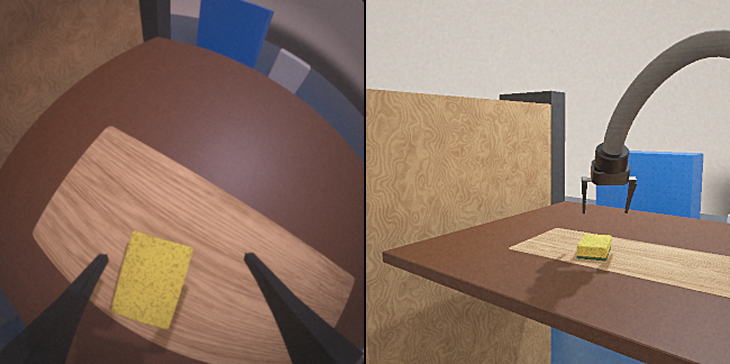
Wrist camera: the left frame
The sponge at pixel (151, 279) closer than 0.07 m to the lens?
No.
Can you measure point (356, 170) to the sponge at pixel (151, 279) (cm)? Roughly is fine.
53 cm.
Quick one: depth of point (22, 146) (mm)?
231 mm.
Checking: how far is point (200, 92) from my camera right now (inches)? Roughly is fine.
11 in.
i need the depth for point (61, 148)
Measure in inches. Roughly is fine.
9 in.
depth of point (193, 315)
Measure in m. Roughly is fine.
0.16 m.
